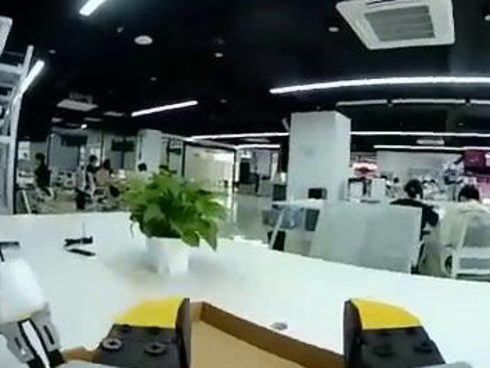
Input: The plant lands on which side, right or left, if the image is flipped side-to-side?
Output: Right
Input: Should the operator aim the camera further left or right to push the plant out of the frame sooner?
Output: Right
